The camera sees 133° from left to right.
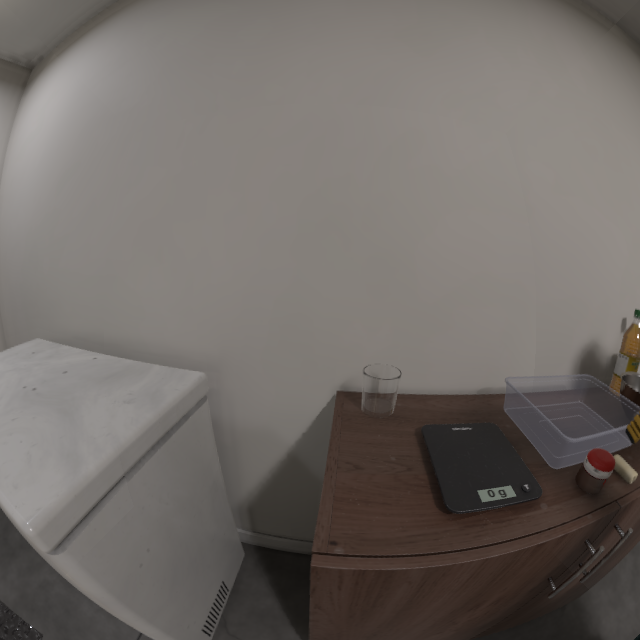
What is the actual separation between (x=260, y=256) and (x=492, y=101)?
72.3 centimetres

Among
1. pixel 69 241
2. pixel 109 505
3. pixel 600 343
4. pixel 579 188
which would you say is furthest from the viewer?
pixel 69 241

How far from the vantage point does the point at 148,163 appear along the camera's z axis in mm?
582

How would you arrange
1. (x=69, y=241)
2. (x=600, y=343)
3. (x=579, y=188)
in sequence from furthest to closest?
(x=69, y=241) > (x=600, y=343) > (x=579, y=188)

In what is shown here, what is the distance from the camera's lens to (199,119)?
54.2cm

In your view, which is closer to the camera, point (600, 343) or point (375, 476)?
point (375, 476)

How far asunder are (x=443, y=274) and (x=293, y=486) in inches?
29.21

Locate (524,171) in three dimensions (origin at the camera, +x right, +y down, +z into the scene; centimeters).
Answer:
(50.5, -36.6, 47.8)

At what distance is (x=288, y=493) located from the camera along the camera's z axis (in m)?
0.76

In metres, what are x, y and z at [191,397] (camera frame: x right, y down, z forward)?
(-0.275, 0.166, 0.530)

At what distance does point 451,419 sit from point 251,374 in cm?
48.7

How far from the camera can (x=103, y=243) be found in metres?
0.65

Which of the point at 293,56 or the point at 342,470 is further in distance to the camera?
the point at 293,56

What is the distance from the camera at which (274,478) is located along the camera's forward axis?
2.472 feet

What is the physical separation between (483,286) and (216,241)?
2.096 ft

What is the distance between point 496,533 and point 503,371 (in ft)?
1.53

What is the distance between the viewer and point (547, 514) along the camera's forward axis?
22.7 cm

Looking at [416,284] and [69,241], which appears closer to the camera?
[416,284]

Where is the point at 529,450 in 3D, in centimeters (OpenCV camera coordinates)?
(39.7, 24.8, 37.5)

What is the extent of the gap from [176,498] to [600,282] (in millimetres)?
1214

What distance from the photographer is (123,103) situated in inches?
21.23

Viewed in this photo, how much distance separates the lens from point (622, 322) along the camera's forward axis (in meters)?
0.51

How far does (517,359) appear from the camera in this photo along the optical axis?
1.916 ft
